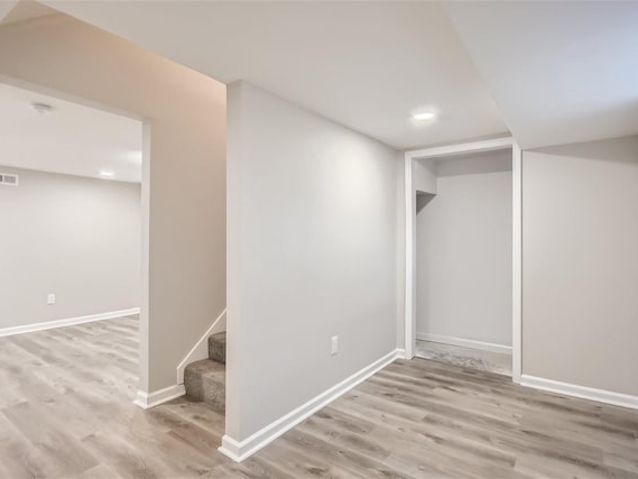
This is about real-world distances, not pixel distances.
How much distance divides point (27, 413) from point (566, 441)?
380cm

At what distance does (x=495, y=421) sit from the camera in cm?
271

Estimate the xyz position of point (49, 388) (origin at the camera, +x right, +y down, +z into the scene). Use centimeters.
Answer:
(-235, 130, 314)

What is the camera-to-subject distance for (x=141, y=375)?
9.39 ft

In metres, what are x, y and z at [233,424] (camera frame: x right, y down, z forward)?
(-0.52, 1.12, 2.22)

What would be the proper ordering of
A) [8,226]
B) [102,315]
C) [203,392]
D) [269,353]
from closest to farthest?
[269,353]
[203,392]
[8,226]
[102,315]

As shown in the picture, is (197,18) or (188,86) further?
(188,86)

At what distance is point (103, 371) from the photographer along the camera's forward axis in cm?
356

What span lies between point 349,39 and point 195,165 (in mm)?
1857

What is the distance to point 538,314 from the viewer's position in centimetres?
334

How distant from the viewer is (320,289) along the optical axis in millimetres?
2885

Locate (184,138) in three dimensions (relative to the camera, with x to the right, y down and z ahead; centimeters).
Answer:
(-113, -85, 305)

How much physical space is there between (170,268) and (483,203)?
3600 mm

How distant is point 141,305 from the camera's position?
2868mm

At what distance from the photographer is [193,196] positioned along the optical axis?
315cm

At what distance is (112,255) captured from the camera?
6.21 m

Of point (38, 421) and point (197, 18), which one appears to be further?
point (38, 421)

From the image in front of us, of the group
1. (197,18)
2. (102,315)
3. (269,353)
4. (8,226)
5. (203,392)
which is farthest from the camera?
(102,315)

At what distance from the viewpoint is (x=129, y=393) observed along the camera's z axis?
305cm

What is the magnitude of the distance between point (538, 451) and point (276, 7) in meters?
2.85

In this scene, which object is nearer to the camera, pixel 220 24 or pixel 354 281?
pixel 220 24

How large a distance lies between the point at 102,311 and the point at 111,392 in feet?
11.6

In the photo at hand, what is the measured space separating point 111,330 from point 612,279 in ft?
19.5
